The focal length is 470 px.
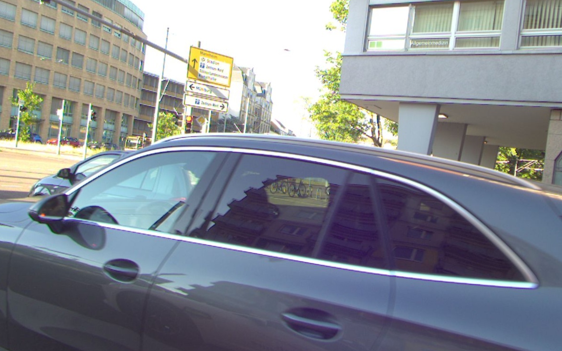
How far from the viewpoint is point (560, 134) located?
41.9 feet

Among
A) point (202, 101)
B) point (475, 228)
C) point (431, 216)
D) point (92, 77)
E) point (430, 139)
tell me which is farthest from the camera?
point (92, 77)

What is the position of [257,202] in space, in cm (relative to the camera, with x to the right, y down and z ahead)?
(-10, 12, 222)

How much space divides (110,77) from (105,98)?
3838 mm

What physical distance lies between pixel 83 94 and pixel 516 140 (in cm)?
6974

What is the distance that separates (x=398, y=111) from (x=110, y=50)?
73373 mm

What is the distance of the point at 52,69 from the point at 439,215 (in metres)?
77.9

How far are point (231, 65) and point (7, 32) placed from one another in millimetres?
56817

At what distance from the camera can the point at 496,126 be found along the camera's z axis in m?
17.7

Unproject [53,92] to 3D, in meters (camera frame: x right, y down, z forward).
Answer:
(-32.86, -11.65, 71.14)

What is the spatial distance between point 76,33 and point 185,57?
6181 cm

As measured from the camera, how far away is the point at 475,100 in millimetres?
13863

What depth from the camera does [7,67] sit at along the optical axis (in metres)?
65.6

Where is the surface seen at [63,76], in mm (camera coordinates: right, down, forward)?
(-32083, -14077, 72479)

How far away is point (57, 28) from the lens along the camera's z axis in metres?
70.5

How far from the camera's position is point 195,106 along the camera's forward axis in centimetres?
2059

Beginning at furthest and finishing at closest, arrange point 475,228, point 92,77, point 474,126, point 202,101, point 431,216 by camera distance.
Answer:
point 92,77, point 202,101, point 474,126, point 431,216, point 475,228

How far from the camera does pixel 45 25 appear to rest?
69243mm

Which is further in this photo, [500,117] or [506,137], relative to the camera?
[506,137]

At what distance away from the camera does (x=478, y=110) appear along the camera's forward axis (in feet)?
48.7

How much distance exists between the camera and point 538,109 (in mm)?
13266

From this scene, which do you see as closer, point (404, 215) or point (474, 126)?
point (404, 215)

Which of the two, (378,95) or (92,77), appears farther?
(92,77)
